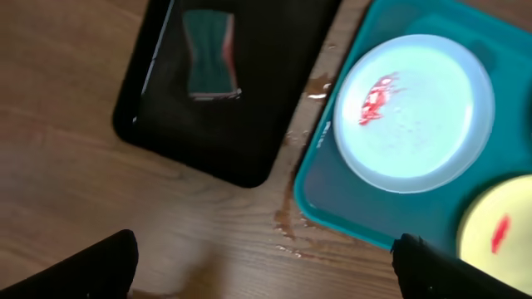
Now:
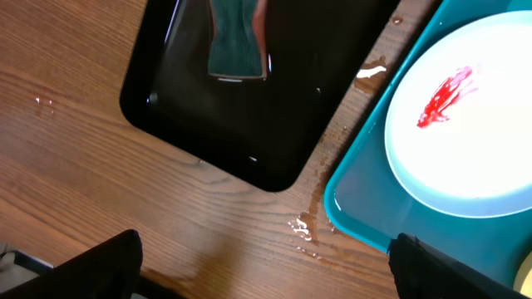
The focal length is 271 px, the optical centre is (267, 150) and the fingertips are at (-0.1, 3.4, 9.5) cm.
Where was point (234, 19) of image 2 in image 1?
[208, 49]
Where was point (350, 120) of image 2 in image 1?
[307, 125]
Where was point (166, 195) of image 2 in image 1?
[153, 211]
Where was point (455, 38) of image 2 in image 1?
[378, 53]
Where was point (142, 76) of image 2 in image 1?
[130, 102]
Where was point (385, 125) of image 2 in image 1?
[335, 125]
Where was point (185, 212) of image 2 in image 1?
[172, 225]
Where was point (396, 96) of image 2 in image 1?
[339, 101]
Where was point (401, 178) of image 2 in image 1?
[356, 168]
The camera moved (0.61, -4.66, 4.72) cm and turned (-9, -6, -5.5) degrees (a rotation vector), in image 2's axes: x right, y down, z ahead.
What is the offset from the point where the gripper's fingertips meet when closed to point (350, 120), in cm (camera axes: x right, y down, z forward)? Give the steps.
Same point in image 1: (307, 125)
Lens distortion: small
Without the rotation = (307, 125) rotated by (9, 6, 5.5) degrees = (343, 86)
Parallax in y = 86 - 120 = -34 px
Pixels from centre = 86 - 150 = -64 px
Depth = (focal length * move down - pixels from centre * move ahead) / parallax = (271 * (-4.66) - (-64) * 4.72) / (-34) = (-1262.86 - (-302.08)) / (-34) = -960.78 / (-34) = 28.3 cm
Right of the camera = (x - centre x) * depth / focal length = (350 - 267) * 28.3 / 271 = 8.7 cm
Down from the camera = (y - centre y) * depth / focal length = (120 - 150) * 28.3 / 271 = -3.1 cm
From the fingertips = (right, down, depth) - fingertips = (8.7, -3.1, 28.3) - (-0.1, 3.4, 9.5) = (8.8, -6.5, 18.8) cm
Between the fingers? no
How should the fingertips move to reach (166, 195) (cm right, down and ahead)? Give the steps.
Same point in image 1: (153, 211)
Lens distortion: small
Without the rotation = (153, 211) rotated by (9, 6, 5.5) degrees = (184, 157)
Parallax in y = 157 - 195 = -38 px
Pixels from centre = 157 - 150 = 7 px
Depth = (focal length * move down - pixels from centre * move ahead) / parallax = (271 * (-4.66) - 7 * 4.72) / (-38) = (-1262.86 - 33.04) / (-38) = -1295.9 / (-38) = 34.1 cm
Right of the camera = (x - centre x) * depth / focal length = (166 - 267) * 34.1 / 271 = -12.7 cm
Down from the camera = (y - centre y) * depth / focal length = (195 - 150) * 34.1 / 271 = 5.7 cm
From the fingertips = (right, down, depth) - fingertips = (-12.7, 5.7, 34.1) - (-0.1, 3.4, 9.5) = (-12.6, 2.3, 24.6) cm
Between the fingers? no
